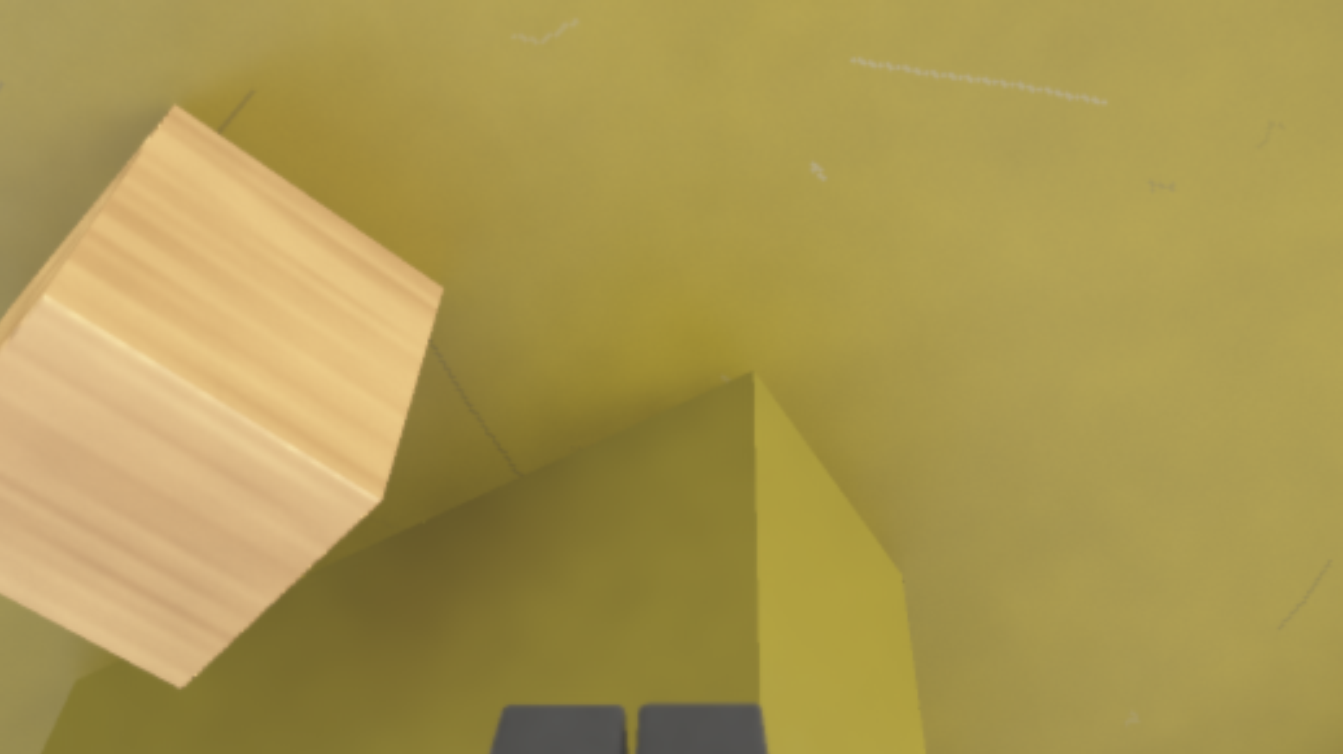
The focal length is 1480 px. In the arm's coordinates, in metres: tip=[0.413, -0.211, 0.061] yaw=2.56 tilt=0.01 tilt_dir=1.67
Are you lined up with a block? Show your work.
Block: at (172, 408)
Going straight down, the gripper lands at: (674, 150)
Offset right in the picture ~ -0.057 m
Offset up in the picture ~ -0.008 m
Picture right, in the arm's axes = (cos(yaw), sin(yaw)) = (cos(2.56), sin(2.56)) = (-0.836, 0.549)
Picture up, in the arm's axes = (-sin(yaw), cos(yaw)) = (-0.549, -0.836)
Move = offset right * picture right + offset up * picture up = -0.057 * (-0.836, 0.549) + (-0.008) * (-0.549, -0.836) = (0.052, -0.025) m
Goal = tip + move = (0.413, -0.211) + (0.052, -0.025) = (0.465, -0.236) m
Distance to move = sqrt(0.052**2 + (-0.025)**2) = 0.058 m
Lined up (within 0.02 m)? 0.058 >= 0.02, so no
